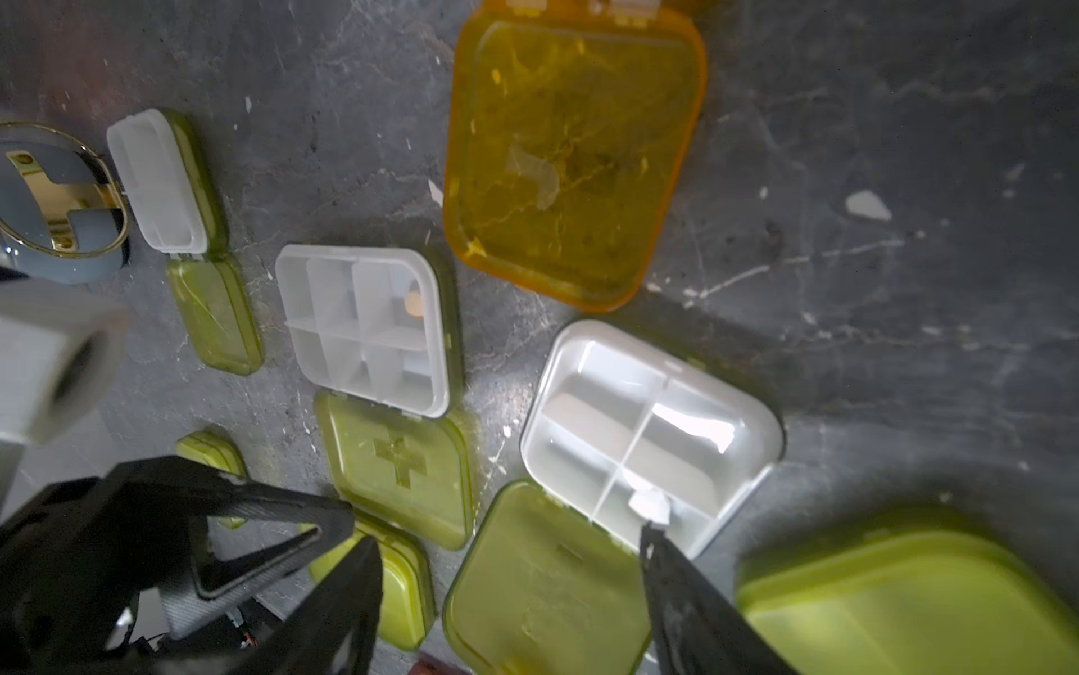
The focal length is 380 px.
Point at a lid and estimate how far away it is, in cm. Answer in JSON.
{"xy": [579, 90], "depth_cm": 10.9}
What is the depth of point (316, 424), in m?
0.240
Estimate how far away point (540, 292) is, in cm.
13.4
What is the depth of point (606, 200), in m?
0.115
